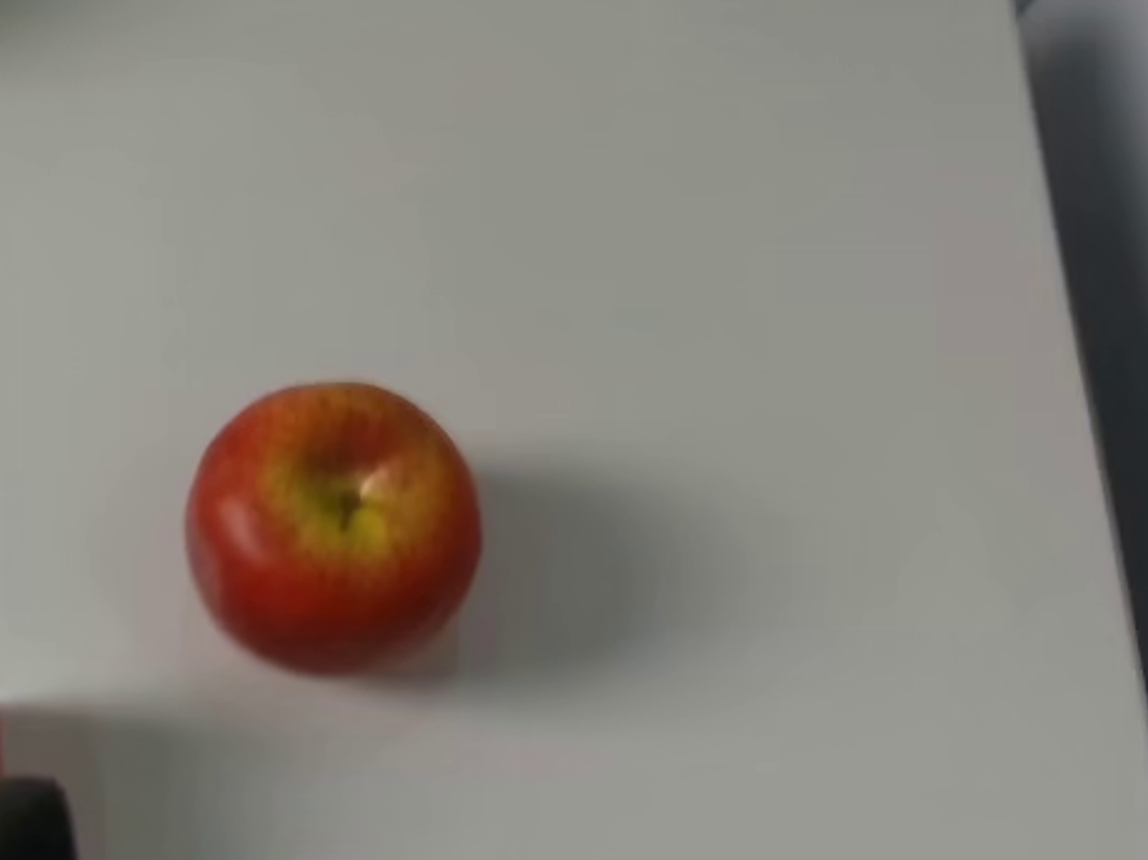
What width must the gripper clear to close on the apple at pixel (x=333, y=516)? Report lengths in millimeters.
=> 77
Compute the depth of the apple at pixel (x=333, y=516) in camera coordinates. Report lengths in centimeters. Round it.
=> 40
